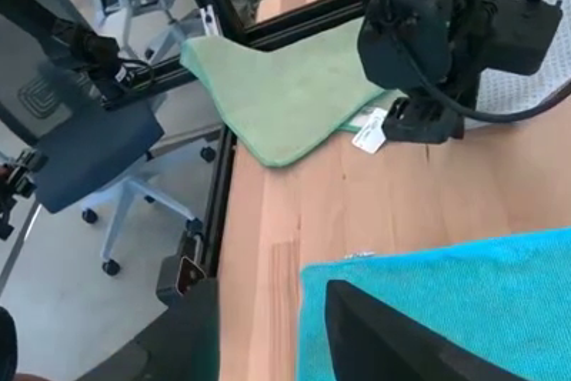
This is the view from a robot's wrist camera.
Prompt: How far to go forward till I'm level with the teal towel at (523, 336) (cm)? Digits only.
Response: 19.1

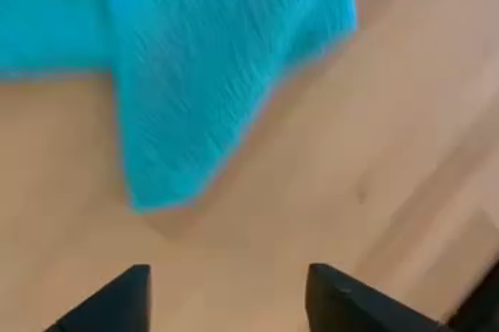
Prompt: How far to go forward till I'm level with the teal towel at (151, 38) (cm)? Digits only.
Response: 9.4

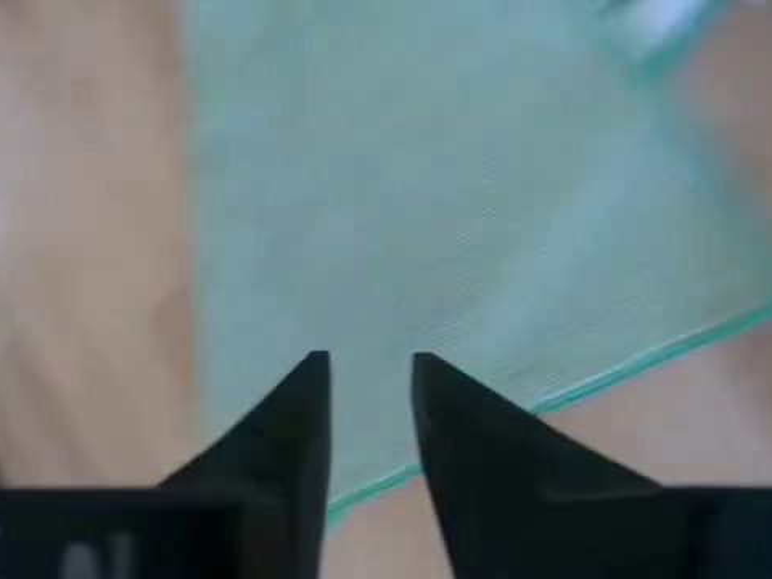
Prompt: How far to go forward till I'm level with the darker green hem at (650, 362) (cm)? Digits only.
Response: 9.1

